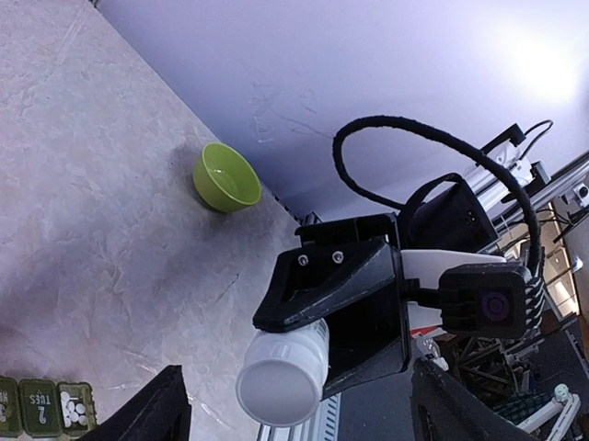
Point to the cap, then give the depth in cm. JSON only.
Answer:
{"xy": [282, 377], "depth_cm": 9.6}

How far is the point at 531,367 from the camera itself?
99.27 inches

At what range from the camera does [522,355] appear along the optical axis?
2554 millimetres

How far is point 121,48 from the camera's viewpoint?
48.6 centimetres

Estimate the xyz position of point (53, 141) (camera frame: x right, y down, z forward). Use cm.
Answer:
(-27.3, -9.0, 28.9)

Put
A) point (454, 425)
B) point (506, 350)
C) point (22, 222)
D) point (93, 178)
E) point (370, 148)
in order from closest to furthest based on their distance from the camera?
point (454, 425) < point (22, 222) < point (93, 178) < point (370, 148) < point (506, 350)

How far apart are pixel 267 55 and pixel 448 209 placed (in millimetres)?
507

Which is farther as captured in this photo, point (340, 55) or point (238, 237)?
point (340, 55)

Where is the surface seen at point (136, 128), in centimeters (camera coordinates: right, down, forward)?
(-22.9, -13.4, 41.9)

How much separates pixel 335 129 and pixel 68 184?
0.500 metres

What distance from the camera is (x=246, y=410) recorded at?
0.097m

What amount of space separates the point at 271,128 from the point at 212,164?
21.9 centimetres

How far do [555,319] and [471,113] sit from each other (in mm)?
3540

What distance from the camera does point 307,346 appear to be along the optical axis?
0.111 m

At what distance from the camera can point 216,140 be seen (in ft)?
1.905

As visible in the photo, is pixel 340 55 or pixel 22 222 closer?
pixel 22 222

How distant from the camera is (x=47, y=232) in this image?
0.239 m

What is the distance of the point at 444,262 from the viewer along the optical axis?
0.174 metres
